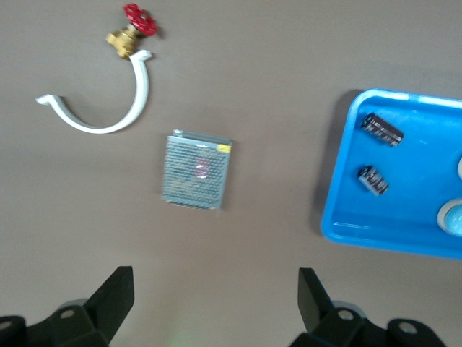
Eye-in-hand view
Starting above the red handwheel, does the gripper need to move left in the image to reach the dark cylindrical electrolytic capacitor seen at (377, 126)?
no

Suppose a gust pushed the dark cylindrical electrolytic capacitor leftward in the camera's view. Would that bring it nearer to the white C-shaped bracket side to side?
yes

